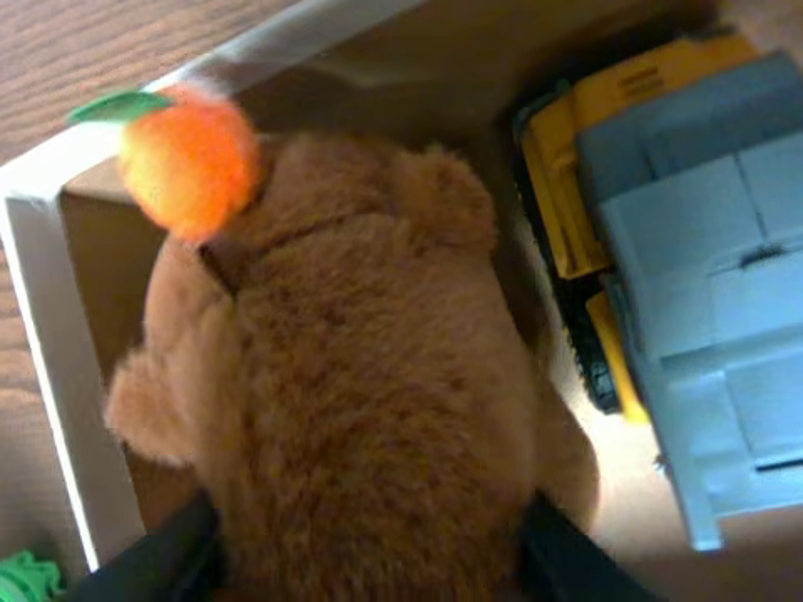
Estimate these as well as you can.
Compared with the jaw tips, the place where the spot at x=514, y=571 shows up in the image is lower.
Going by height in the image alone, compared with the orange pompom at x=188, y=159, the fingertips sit lower.
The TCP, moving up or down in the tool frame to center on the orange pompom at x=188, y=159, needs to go 6 cm up.
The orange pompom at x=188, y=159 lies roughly 6 cm from the fingertips.
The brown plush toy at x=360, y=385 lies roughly 3 cm from the fingertips.
